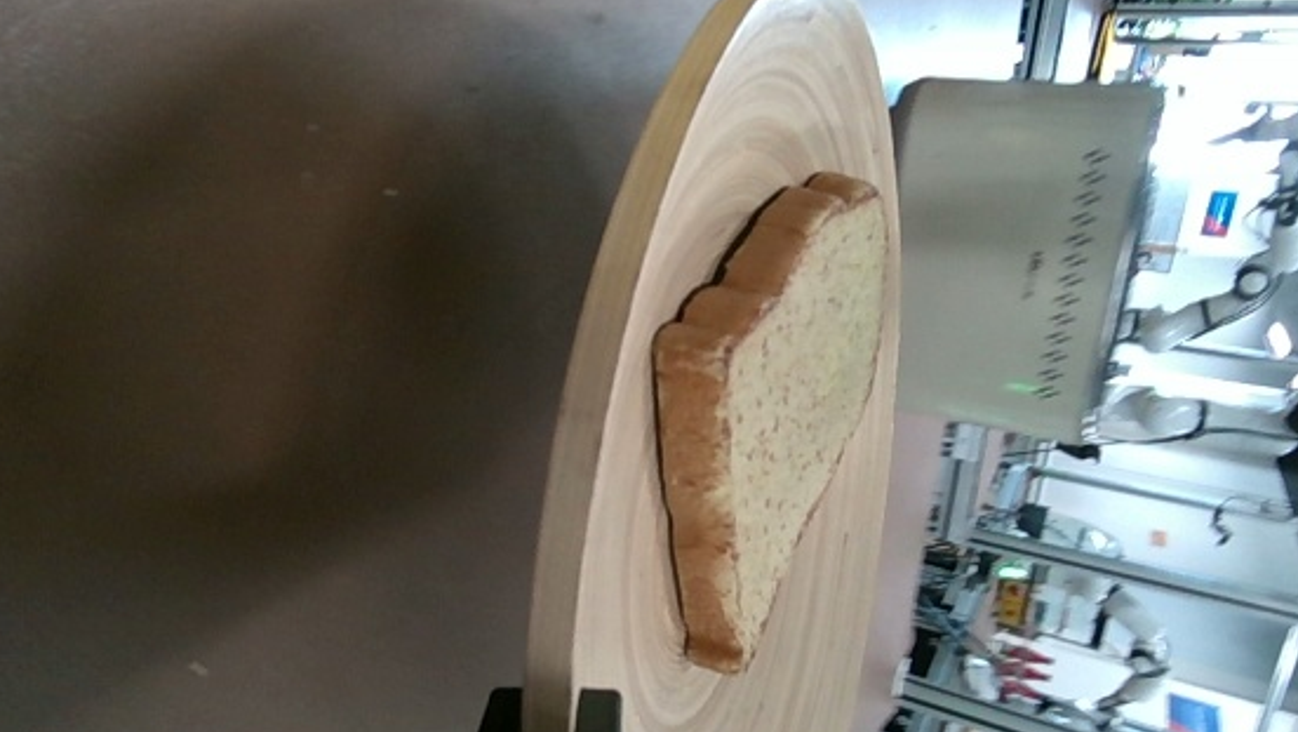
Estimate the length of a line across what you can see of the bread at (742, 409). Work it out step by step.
True size ~ 12.8 cm
Edge pixels: (673, 565), (848, 176)
Size in pixels = sqrt((848 - 673)**2 + (565 - 176)**2) = 427 px
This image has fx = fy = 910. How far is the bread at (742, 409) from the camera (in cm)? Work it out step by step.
Distance from the camera = focal length * true size / size in pixels = 910 * 12.8 / 427 = 27.3 cm
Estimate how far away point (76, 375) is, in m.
0.169
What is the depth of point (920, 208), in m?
0.625
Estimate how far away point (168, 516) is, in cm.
19.3
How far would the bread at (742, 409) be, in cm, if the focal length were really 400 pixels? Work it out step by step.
Distance from the camera = focal length * true size / size in pixels = 400 * 12.8 / 427 = 12.0 cm
